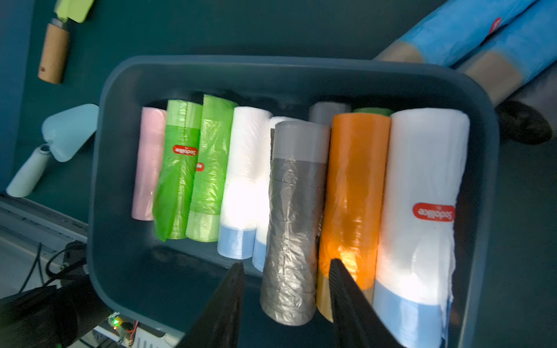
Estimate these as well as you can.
**As seen in this image, should the gripper go up or down to move toward the grey roll at column 300, row 148?
A) down B) up**
B) up

**On the image's horizontal axis, does the orange roll at column 360, row 131 fall left or right of the green roll at column 184, row 112?
A) right B) left**
A) right

**Would the gripper be moving toward the grey roll at column 300, row 148 if it shifted to the right?
A) Yes B) No**
A) Yes

**Which 3D move takes the white roll at column 250, row 137 to the green roll at column 184, row 112, stated as camera left/right, up/down and forward/back distances?
A) right by 0.07 m / down by 0.03 m / forward by 0.01 m B) right by 0.07 m / up by 0.03 m / forward by 0.01 m C) left by 0.07 m / up by 0.03 m / forward by 0.01 m D) left by 0.07 m / down by 0.03 m / forward by 0.01 m**
C) left by 0.07 m / up by 0.03 m / forward by 0.01 m

**Which way, closer to the camera or farther from it, must the green roll at column 184, row 112 be carried to arrive at the orange roll at column 360, row 131?
A) closer B) farther**
A) closer

